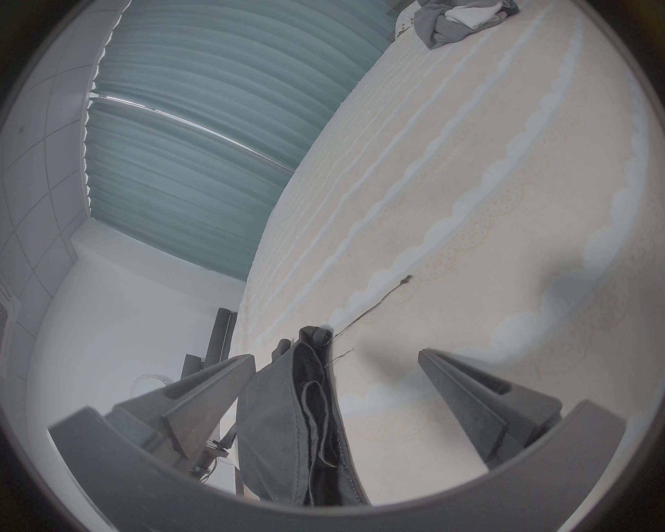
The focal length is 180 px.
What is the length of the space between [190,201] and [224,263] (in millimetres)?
865

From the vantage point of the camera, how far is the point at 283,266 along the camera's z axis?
39.3 centimetres

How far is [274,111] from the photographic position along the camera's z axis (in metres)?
1.05

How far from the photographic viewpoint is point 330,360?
0.494 ft

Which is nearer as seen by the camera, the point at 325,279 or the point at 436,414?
the point at 436,414

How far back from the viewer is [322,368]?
14.2 centimetres

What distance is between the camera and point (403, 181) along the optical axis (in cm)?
15.5

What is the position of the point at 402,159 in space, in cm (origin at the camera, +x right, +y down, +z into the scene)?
(7.5, -11.4, 16.7)

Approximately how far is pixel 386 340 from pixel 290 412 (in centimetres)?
10.3

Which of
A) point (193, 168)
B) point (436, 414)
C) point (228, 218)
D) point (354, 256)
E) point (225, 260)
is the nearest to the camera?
point (436, 414)

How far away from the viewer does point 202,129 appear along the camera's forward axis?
1021mm

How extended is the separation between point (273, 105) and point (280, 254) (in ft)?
4.31

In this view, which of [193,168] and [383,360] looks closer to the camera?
[383,360]

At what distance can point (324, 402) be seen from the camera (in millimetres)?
120

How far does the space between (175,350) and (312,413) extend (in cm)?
248.4

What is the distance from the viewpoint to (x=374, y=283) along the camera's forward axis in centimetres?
14.2

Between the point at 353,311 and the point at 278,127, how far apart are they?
5.061ft

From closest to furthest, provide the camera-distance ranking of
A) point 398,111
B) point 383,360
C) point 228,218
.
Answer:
1. point 383,360
2. point 398,111
3. point 228,218

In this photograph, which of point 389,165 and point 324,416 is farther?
point 389,165

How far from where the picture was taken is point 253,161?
4.274 feet

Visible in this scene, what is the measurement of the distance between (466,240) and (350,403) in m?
0.14

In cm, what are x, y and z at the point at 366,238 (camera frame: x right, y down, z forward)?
(3.4, -2.7, 17.4)

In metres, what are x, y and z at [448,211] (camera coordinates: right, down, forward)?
(0.078, -0.037, 0.105)
